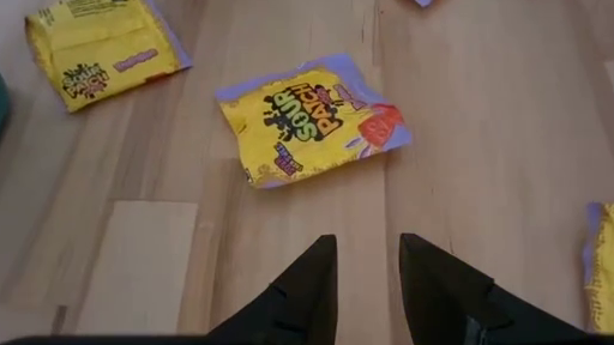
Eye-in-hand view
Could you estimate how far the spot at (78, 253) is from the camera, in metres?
0.184 metres
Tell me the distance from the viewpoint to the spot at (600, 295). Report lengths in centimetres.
15.8 centimetres
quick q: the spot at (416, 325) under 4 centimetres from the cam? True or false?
false
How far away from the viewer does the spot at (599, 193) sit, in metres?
0.191 metres
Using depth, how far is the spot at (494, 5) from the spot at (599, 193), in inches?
5.5 inches
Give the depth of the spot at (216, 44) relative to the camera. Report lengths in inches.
9.5 inches
